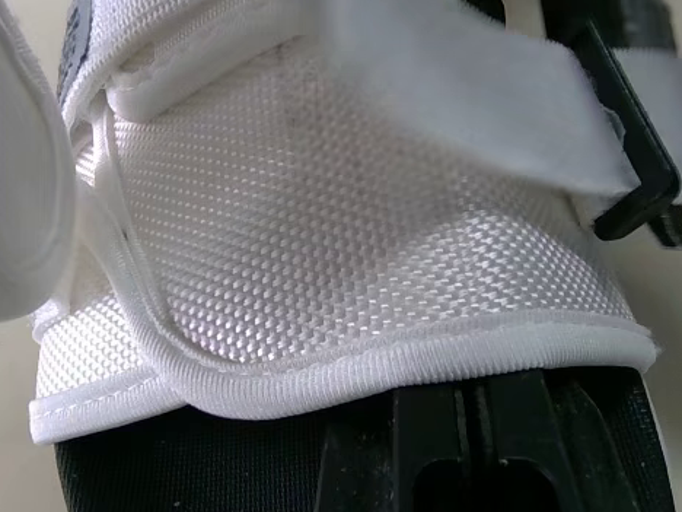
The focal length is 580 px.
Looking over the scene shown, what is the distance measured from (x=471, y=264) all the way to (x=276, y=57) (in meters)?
0.05

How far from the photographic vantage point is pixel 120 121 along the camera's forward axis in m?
0.10

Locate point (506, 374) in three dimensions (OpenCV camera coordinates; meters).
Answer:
(0.019, 0.014, 0.065)

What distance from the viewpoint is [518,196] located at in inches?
3.00

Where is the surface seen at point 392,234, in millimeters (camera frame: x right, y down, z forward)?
(7, -3, 75)

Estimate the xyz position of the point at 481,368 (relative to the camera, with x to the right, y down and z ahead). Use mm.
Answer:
(16, 13, 64)

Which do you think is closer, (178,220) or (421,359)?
(421,359)

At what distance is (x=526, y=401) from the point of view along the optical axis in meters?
0.06

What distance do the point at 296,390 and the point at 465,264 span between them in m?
0.03

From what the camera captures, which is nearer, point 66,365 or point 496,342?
point 496,342

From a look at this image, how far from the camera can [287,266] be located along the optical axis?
80mm

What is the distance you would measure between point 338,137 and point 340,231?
0.58 inches

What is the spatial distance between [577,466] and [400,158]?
1.77 inches

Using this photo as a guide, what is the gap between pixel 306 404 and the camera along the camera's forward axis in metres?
0.07

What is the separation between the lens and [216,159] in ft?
0.30

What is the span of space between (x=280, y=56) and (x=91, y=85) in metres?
0.03

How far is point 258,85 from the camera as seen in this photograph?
9.3 cm

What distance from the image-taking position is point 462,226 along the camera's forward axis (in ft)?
0.24

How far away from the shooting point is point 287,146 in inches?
3.41
